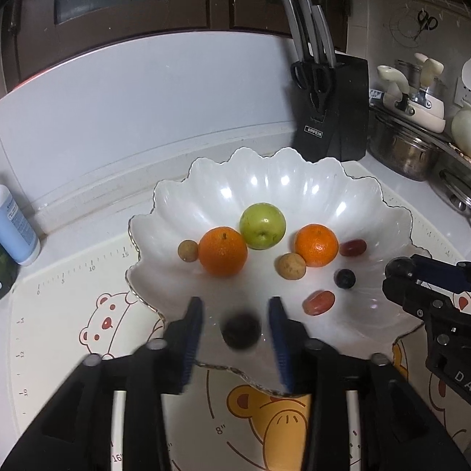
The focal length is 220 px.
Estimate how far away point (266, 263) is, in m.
0.231
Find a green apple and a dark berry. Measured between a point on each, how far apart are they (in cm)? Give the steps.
Green apple: pixel (262, 226), depth ~ 21.5 cm
Dark berry: pixel (344, 278), depth ~ 20.2 cm
Difference across the image ~ 9.7 cm
Depth difference = 21.5 - 20.2 = 1.3 cm
Distance = sqrt(difference across the image**2 + depth difference**2) = sqrt(9.7**2 + 1.3**2) = 9.8 cm
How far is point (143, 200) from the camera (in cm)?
32.4
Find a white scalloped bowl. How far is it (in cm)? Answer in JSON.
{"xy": [202, 181], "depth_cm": 25.9}
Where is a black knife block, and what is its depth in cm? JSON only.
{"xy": [336, 109], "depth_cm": 29.0}
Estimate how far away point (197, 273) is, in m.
0.216
